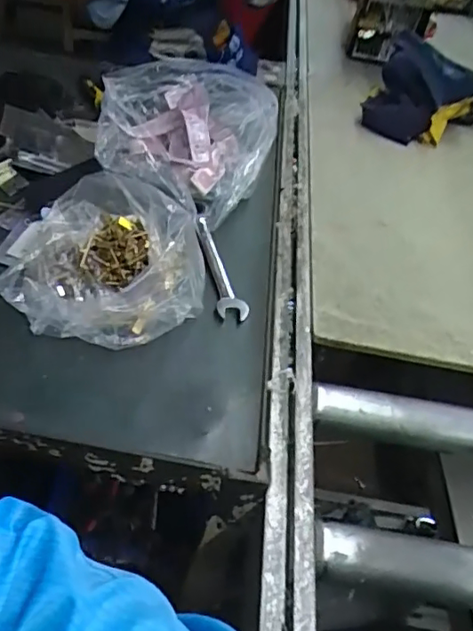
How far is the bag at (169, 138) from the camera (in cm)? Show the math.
Opposite edges: (94, 142), (274, 142)
Actual size ≈ 22.6 cm
Apparent size = 274 - 94 = 180 px
Focal length ≈ 560 px
Depth = focal length × actual size / apparent size = 560 × 22.6 / 180 = 70.3 cm
